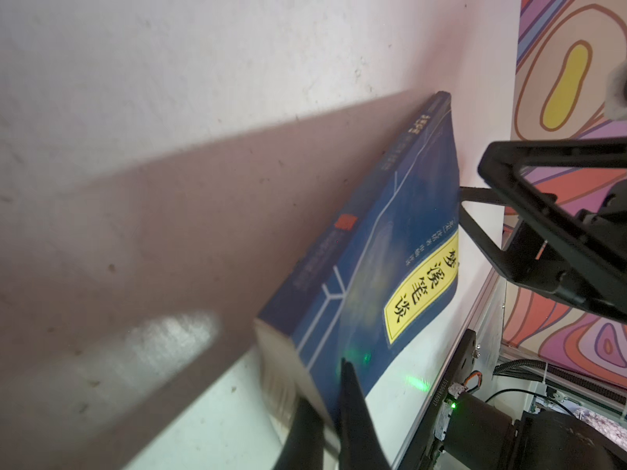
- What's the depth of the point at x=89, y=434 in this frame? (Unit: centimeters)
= 7.5
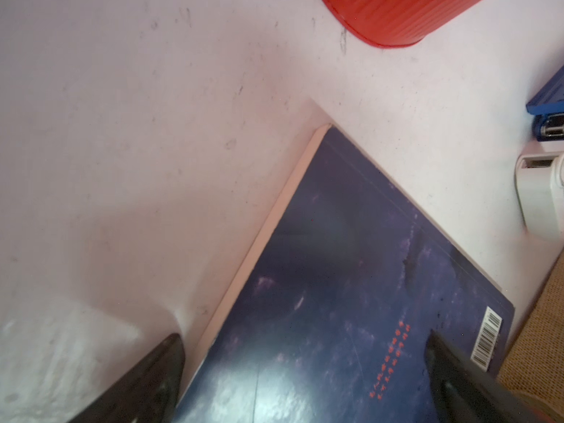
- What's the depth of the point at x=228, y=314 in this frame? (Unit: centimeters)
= 10.3
